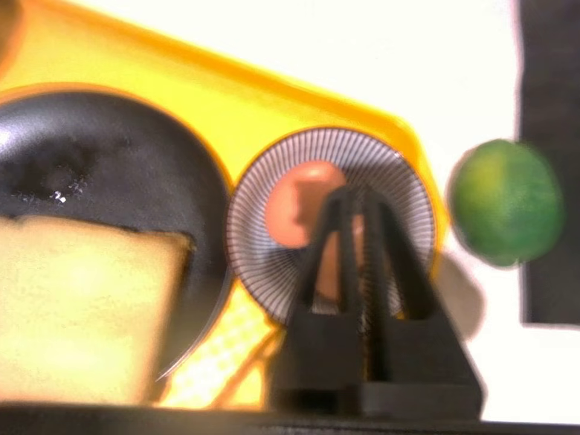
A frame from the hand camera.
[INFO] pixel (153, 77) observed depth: 29.6 cm
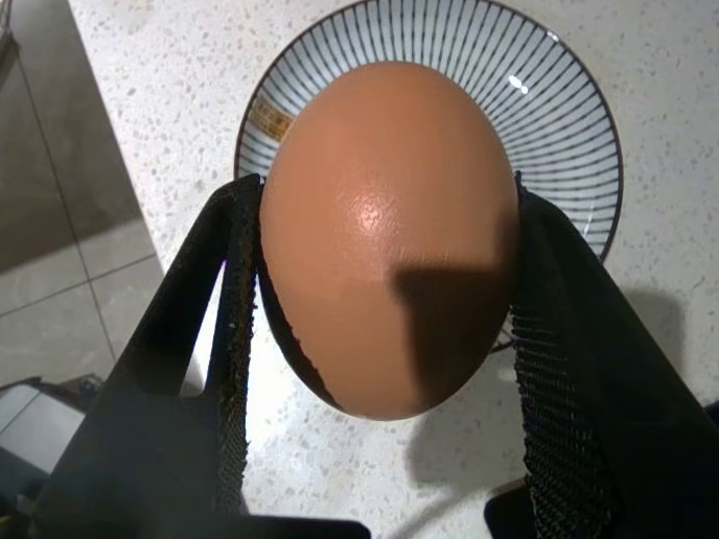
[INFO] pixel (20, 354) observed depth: 119.2 cm
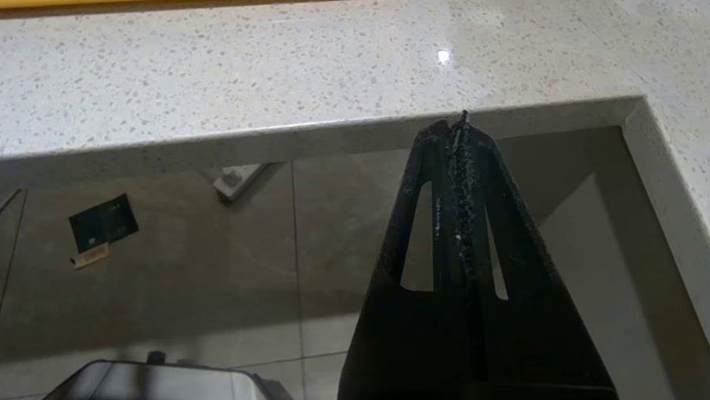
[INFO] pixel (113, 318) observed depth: 115.3 cm
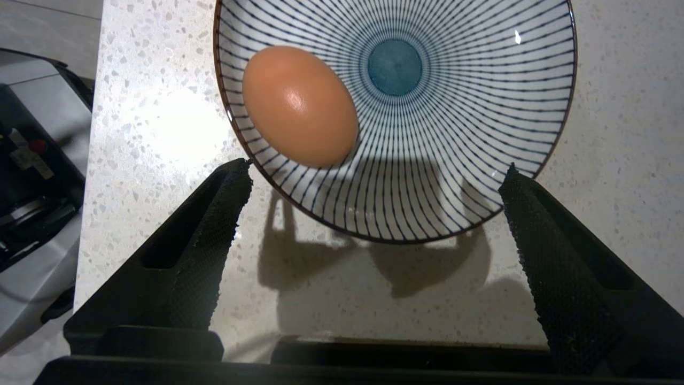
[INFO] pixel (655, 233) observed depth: 23.8 cm
